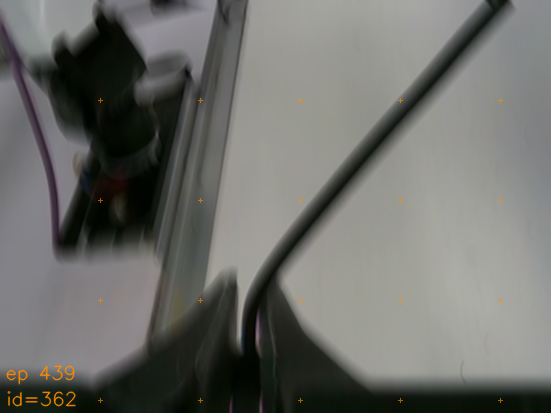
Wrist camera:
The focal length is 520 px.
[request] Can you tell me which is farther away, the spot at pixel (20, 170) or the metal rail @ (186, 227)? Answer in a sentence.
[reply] The spot at pixel (20, 170) is further.
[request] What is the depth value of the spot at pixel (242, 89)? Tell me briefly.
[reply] 57 centimetres, roughly.
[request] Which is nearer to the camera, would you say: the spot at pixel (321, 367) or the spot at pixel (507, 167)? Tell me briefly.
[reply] Should be the spot at pixel (321, 367).
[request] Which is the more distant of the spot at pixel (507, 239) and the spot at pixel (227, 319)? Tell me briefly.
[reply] The spot at pixel (507, 239), by depth.
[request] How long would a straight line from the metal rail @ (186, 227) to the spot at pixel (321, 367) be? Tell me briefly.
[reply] Roughly 39 centimetres.
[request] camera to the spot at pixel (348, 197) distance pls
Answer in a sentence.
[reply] It's roughly 43 centimetres from the lens.
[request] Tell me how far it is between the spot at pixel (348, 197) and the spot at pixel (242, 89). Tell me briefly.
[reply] Somewhere around 21 centimetres.
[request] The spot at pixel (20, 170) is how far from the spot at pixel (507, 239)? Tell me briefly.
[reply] Best guess: 52 centimetres.
